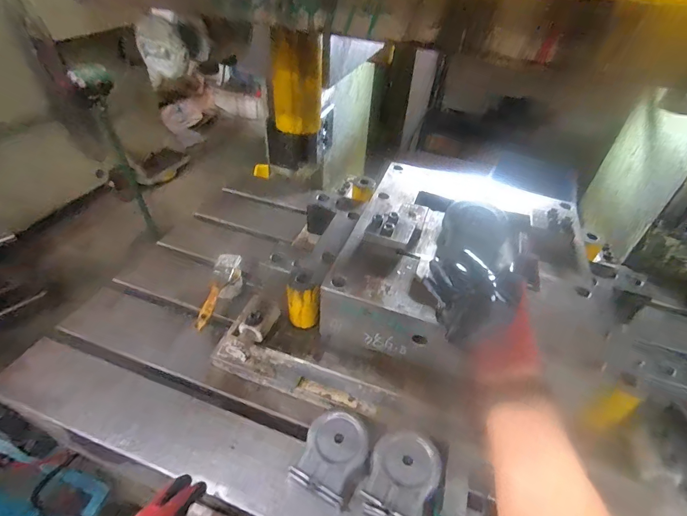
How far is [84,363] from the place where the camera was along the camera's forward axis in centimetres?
68.0

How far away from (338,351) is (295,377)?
13.1 centimetres

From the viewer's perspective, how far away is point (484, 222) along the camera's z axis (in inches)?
23.11

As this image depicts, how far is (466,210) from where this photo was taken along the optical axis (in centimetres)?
58.6

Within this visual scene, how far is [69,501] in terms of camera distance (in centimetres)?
92.4

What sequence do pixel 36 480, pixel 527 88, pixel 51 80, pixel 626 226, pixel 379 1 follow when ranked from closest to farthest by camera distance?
pixel 379 1 → pixel 36 480 → pixel 626 226 → pixel 527 88 → pixel 51 80

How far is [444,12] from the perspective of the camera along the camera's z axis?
0.754 feet

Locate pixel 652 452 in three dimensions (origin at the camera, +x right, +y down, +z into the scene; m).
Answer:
(0.410, 0.256, 0.475)

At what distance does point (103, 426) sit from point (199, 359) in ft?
0.601

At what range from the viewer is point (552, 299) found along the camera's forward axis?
0.533m

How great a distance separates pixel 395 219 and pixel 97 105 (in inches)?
77.27

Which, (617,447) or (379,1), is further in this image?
(617,447)

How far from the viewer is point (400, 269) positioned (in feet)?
1.801

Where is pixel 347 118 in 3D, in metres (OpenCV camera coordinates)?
(0.016, -0.482, 1.232)

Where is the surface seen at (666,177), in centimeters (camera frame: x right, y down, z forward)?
(81.8, -20.3, 88.5)

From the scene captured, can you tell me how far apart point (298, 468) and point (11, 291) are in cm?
211.4

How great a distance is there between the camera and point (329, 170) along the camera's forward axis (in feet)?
3.978

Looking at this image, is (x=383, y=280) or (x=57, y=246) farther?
(x=57, y=246)

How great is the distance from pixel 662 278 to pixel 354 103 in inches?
42.28

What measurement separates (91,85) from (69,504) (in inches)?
68.11

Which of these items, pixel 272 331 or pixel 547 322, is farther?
pixel 272 331

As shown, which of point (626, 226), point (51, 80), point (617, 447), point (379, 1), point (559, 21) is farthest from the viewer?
point (51, 80)

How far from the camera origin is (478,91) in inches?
67.62
